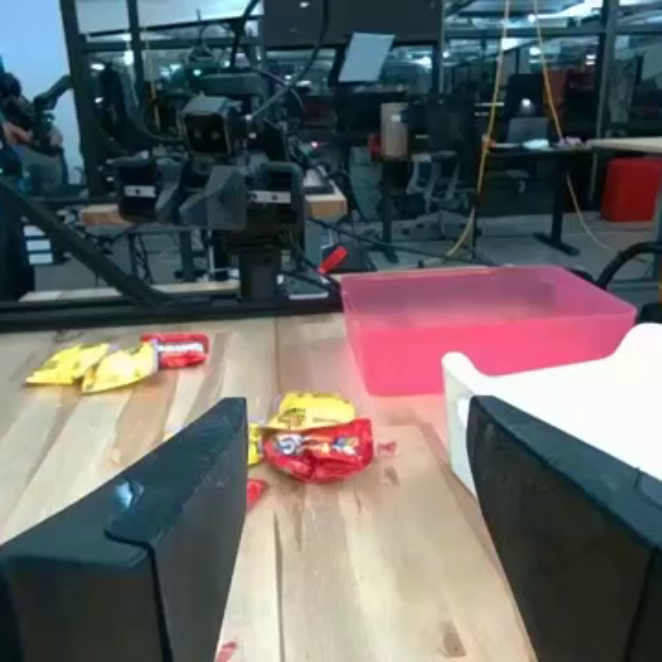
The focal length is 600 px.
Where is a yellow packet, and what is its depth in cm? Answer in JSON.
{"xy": [125, 366], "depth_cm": 60.8}
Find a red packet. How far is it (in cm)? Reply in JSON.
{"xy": [182, 348], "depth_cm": 63.7}
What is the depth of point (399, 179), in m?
3.925
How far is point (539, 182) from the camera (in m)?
4.442
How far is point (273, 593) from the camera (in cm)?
32.1
